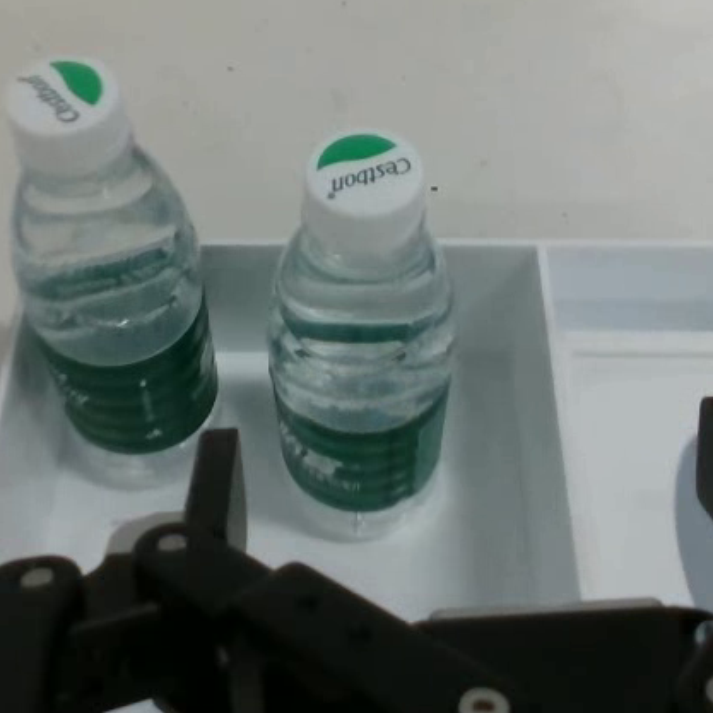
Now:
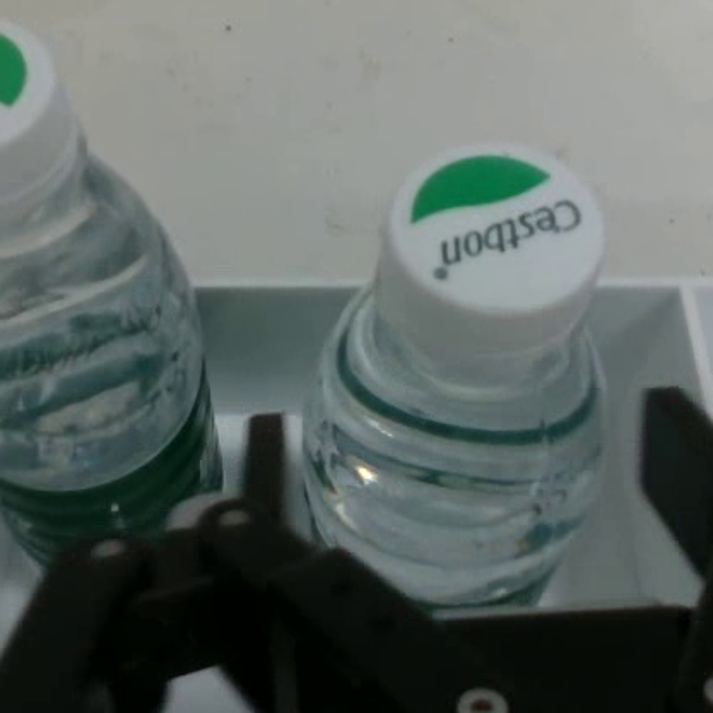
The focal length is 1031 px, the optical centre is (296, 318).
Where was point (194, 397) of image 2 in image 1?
[195, 313]
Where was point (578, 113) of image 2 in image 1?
[499, 135]
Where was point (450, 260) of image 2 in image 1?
[336, 189]
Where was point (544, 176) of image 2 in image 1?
[393, 146]
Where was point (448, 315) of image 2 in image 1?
[337, 220]
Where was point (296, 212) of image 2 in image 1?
[279, 209]
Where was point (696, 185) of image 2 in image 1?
[586, 189]
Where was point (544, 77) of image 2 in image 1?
[474, 108]
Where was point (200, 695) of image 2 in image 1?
hidden
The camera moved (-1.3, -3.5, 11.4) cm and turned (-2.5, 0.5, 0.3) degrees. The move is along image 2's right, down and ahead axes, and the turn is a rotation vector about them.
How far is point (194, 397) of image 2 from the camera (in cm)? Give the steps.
In image 1: (195, 313)
Lens distortion: small
Without the rotation = (195, 313) rotated by (2.5, -0.5, -0.3) degrees = (186, 269)
Disparity in y = 269 − 397 = -128 px
Pixels from centre = 269 − 318 = -49 px
Depth = (focal length × move down − pixels from centre × move ahead) / disparity = (1031 × (-3.5) − (-49) × 11.4) / (-128) = (-3608.5 − (-558.6)) / (-128) = -3049.9 / (-128) = 23.8 cm
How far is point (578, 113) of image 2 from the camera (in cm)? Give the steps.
In image 1: (499, 135)
Lens distortion: small
Without the rotation = (499, 135) rotated by (2.5, -0.5, -0.3) degrees = (490, 88)
Disparity in x = 490 − 578 = -88 px
Pixels from centre = 490 − 296 = 194 px
Depth = (focal length × move right − pixels from centre × move ahead) / disparity = (1031 × (-1.3) − 194 × 11.4) / (-88) = (-1340.3 − 2211.6) / (-88) = -3551.9 / (-88) = 40.4 cm
